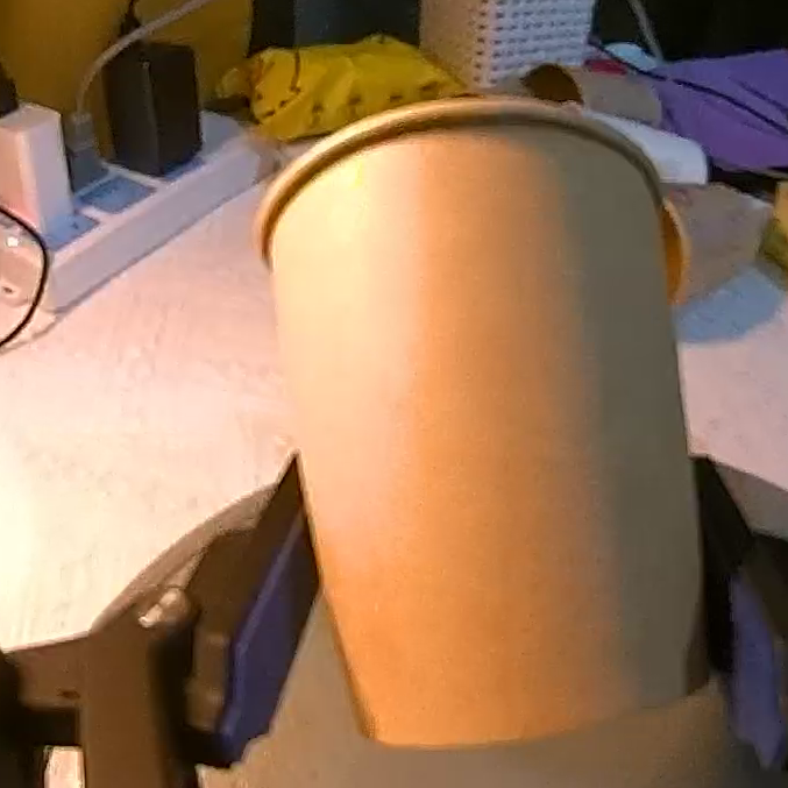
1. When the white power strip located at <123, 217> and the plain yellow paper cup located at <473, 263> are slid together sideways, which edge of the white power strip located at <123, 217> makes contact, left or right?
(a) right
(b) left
a
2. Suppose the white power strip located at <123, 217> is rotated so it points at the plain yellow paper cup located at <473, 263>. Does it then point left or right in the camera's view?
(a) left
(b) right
b
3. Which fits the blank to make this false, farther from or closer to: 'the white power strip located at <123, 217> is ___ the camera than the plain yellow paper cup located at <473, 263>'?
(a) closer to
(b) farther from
a
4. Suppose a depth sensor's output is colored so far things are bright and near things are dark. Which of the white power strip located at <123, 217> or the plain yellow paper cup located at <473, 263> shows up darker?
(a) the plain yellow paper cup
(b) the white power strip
a
